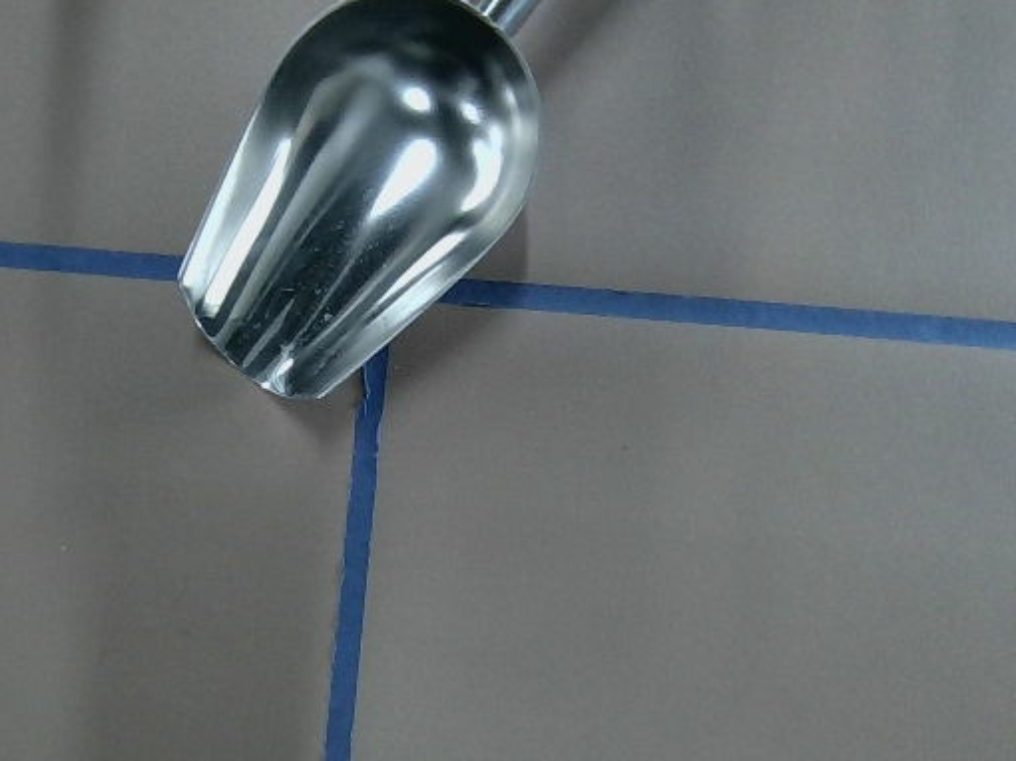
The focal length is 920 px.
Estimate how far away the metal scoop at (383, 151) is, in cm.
31.7
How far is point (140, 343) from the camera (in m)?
0.35
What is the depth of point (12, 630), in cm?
35.4
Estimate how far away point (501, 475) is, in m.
0.34
